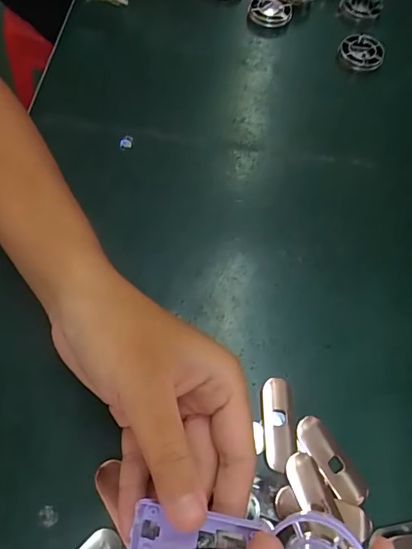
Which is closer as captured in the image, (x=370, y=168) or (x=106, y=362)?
(x=106, y=362)

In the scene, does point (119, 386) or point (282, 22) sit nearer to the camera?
point (119, 386)

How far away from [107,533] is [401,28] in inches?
18.10

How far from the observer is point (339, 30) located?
41.0 cm

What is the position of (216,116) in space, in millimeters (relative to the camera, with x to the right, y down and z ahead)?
(9, -135, 365)

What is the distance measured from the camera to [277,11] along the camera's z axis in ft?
1.322

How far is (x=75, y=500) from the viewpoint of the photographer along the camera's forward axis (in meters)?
0.226

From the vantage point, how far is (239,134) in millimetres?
339

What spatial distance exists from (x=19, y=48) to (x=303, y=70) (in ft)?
2.213

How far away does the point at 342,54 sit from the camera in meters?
0.384

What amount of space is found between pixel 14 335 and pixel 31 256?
80mm

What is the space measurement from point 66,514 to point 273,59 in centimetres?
38.6

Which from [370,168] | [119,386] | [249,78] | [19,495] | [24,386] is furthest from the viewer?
[249,78]

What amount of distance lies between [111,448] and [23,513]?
54mm

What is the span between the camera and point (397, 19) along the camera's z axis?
39.8 centimetres

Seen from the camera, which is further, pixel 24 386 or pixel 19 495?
pixel 24 386

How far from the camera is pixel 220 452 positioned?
19.4cm

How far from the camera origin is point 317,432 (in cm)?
24.3

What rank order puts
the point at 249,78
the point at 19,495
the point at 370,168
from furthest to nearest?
the point at 249,78, the point at 370,168, the point at 19,495

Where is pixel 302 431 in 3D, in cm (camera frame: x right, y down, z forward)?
(5.5, 9.0, 24.4)

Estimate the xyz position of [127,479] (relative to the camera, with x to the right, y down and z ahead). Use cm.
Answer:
(-3.7, 9.7, 20.2)

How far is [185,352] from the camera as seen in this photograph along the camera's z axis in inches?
7.64

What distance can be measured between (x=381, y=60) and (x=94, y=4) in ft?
0.874
